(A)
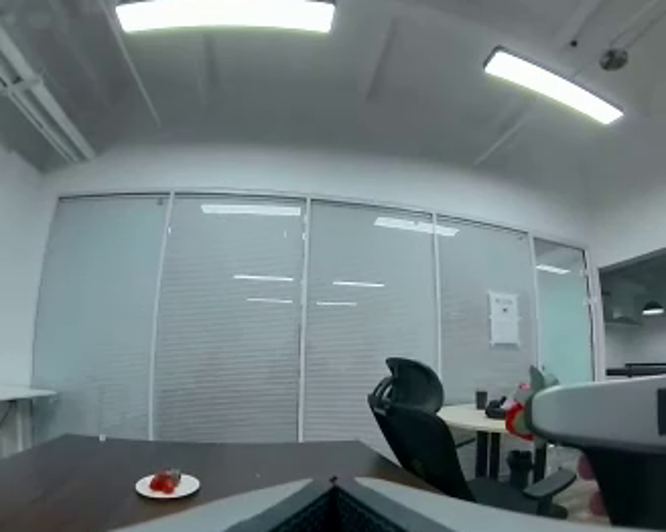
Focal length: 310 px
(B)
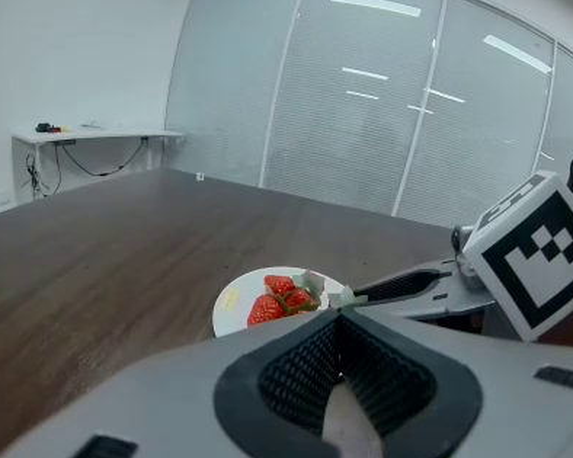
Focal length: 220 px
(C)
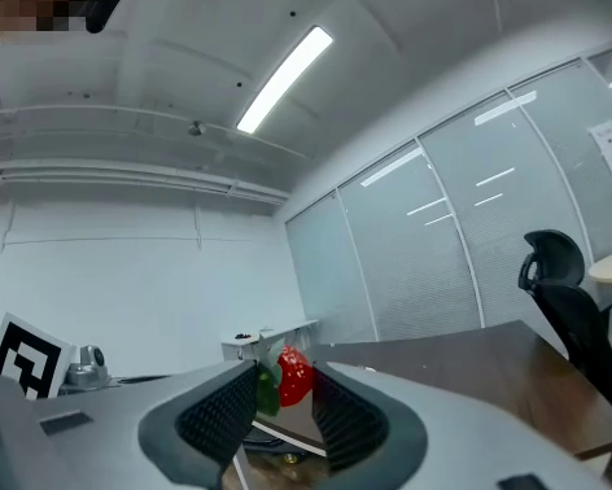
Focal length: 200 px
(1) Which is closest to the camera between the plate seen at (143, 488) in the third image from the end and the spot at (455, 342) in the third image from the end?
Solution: the plate seen at (143, 488) in the third image from the end
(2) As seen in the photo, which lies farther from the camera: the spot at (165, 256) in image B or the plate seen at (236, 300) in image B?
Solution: the spot at (165, 256) in image B
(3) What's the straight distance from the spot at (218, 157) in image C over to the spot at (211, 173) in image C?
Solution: 0.63 m
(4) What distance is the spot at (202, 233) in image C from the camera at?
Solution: 2.43 m
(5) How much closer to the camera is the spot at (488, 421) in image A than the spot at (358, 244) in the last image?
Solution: 0.68 m
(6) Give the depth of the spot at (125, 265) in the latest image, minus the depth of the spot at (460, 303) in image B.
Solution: 1.56 m
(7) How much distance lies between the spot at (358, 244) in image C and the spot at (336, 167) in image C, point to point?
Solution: 1.03 m
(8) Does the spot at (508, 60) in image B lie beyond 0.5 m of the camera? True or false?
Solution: true
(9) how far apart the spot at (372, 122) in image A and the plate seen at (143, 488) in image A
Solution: 2.99 m
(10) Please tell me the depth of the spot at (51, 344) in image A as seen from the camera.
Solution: 1.76 m
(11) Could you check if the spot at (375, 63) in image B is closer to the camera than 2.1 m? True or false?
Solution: true
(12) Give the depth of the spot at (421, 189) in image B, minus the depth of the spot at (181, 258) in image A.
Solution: -0.75 m
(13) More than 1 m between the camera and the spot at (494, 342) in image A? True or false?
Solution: true
